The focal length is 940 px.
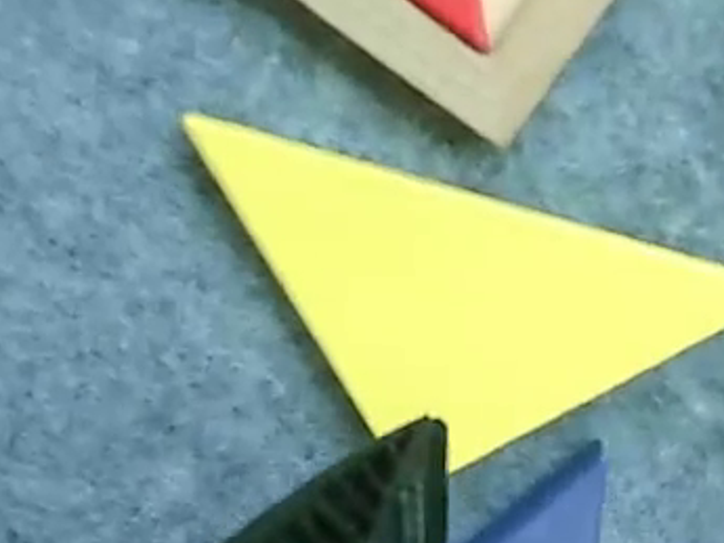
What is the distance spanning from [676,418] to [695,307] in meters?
0.023

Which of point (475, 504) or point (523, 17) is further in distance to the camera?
point (475, 504)

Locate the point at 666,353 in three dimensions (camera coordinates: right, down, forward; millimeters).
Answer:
(47, 13, 142)

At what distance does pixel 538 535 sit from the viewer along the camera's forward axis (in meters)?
0.152

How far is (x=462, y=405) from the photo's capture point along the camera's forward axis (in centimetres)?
14.7

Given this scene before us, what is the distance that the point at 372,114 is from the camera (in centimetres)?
15.1

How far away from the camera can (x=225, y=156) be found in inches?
5.72

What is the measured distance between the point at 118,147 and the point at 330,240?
38mm

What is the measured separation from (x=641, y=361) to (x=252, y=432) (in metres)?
0.066

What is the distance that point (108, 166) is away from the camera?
158mm

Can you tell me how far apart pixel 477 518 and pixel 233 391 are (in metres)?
0.046

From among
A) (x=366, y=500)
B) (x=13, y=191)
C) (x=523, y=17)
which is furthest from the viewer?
(x=13, y=191)

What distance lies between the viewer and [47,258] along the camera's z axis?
0.530ft

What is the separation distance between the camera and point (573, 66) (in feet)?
0.476

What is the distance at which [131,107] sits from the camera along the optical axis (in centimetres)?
15.5

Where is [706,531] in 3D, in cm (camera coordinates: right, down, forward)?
(5.9, 4.5, 15.7)

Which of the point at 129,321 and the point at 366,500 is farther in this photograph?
the point at 129,321

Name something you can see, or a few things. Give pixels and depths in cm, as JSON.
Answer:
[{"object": "yellow triangle", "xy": [460, 296], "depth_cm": 14.5}]
